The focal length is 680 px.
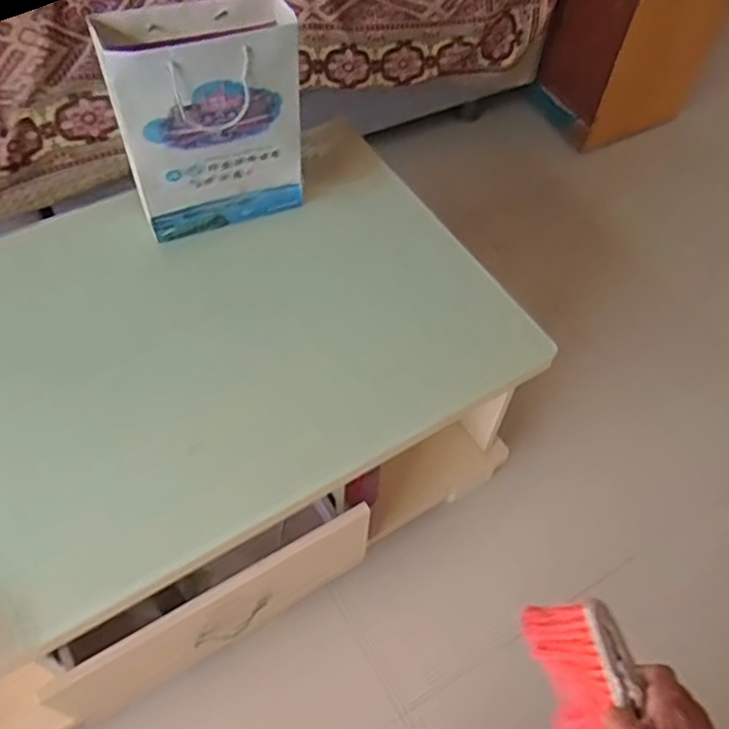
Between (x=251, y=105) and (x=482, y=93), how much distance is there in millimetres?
1214

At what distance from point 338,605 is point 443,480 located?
30.5 centimetres

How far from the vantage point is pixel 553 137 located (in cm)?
204.5

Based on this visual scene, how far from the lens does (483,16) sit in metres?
1.679

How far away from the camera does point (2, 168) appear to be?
1.304 meters

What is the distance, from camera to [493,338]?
3.964 ft

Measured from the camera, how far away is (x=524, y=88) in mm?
1992

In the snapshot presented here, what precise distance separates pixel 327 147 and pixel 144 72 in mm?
447

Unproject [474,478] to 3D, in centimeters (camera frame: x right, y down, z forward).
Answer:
(21.3, 22.0, 130.9)

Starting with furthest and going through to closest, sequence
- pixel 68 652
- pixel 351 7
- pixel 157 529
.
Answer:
pixel 351 7
pixel 157 529
pixel 68 652

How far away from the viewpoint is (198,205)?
1.094 metres

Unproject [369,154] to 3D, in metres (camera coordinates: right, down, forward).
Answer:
(0.010, -0.388, 1.278)

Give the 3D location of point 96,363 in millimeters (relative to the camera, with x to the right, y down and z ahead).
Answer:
(-432, -1, 1118)

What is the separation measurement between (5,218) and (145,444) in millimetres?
587

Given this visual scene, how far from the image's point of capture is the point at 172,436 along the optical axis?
3.772ft

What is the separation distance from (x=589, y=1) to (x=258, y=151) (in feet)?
3.743

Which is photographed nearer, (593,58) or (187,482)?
(187,482)

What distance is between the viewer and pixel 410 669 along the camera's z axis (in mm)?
1165

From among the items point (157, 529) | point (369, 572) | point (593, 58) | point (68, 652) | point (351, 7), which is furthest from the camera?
point (593, 58)

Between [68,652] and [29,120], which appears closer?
[68,652]

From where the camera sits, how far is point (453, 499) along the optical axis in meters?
1.323

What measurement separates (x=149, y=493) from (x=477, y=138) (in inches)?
59.00

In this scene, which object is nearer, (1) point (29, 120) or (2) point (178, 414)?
(2) point (178, 414)
